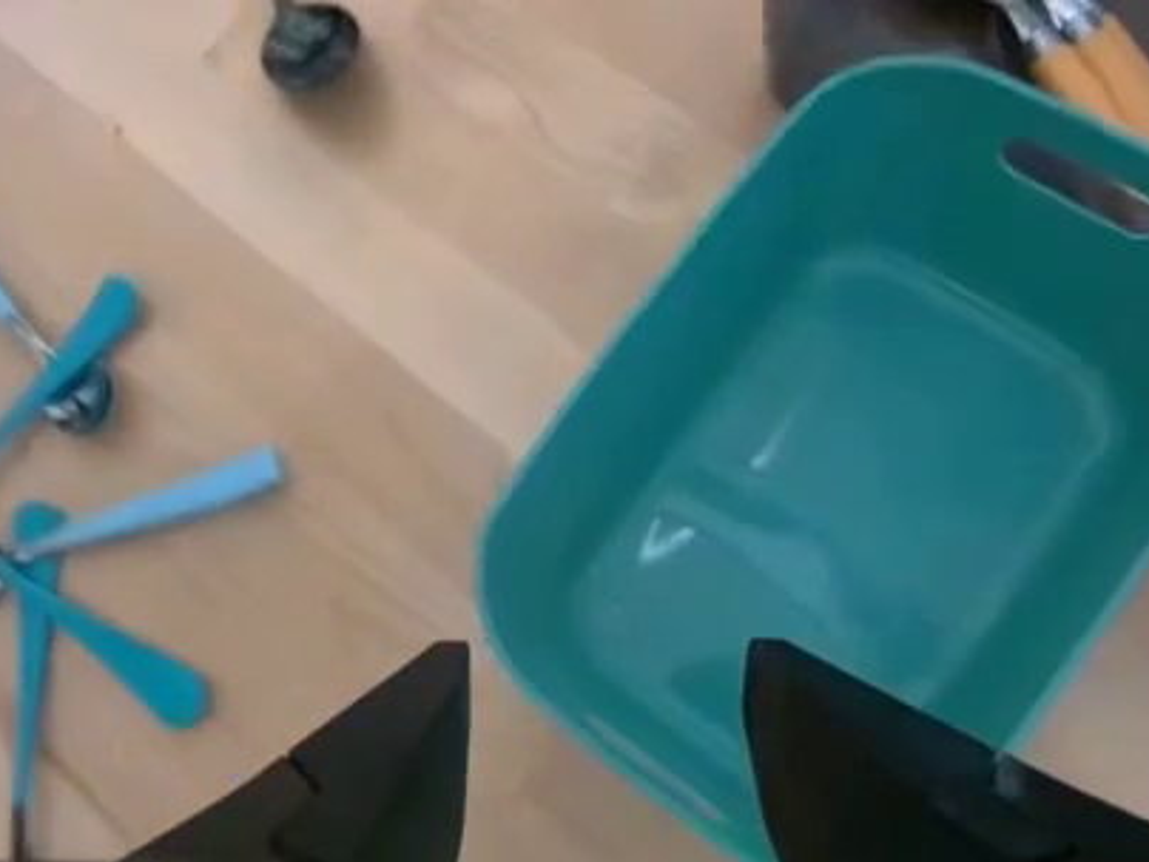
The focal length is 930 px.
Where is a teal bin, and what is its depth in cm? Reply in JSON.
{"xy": [900, 416], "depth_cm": 30.4}
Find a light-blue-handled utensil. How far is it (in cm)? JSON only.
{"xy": [78, 408], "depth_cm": 34.7}
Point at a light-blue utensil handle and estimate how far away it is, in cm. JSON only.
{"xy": [243, 479], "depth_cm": 33.1}
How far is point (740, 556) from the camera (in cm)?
30.3
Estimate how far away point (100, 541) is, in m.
0.34
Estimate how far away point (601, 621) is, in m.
0.30
